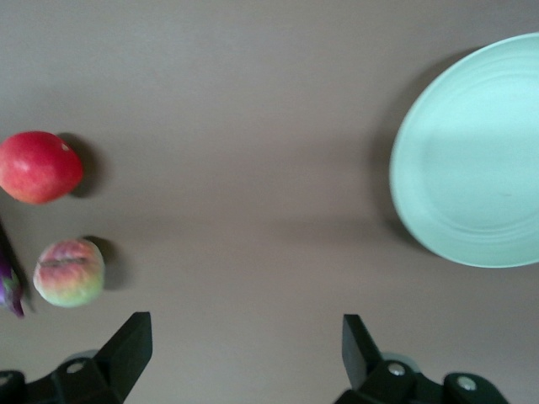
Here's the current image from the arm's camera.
(1) Seen from the wrist camera, should the robot steer its gripper right or left to approach the peach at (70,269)?
[A] left
[B] right
Solution: [A] left
(2) Does the left side of the frame lie nearer to the peach than the right side does?
[A] no
[B] yes
Solution: [B] yes
